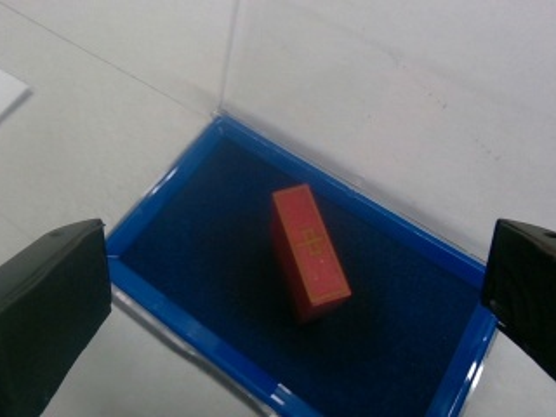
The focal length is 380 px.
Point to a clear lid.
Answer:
(430,105)

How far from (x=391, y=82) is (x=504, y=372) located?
13.6cm

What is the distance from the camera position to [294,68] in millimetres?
195

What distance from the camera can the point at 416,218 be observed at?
16.5 centimetres

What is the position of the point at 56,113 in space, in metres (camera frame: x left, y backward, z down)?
(0.110, -0.181, -0.047)

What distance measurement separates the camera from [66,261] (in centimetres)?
7.0

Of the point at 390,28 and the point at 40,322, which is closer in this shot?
the point at 40,322

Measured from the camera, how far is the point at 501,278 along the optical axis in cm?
8.8

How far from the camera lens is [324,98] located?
0.188 meters

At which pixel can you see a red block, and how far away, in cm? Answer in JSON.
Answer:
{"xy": [310, 254], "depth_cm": 9.7}

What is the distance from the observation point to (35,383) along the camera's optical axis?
2.43 inches

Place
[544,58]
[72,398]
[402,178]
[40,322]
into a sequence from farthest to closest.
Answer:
1. [544,58]
2. [402,178]
3. [72,398]
4. [40,322]

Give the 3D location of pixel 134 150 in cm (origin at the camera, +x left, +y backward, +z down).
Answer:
(6.7, -17.4, -2.7)

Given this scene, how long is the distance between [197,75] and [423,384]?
168 mm

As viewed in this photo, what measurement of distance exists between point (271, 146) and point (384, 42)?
0.322ft

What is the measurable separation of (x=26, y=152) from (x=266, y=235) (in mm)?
124

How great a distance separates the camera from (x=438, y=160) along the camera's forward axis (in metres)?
0.175

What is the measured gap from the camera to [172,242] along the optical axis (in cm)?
14.0

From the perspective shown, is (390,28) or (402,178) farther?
(390,28)
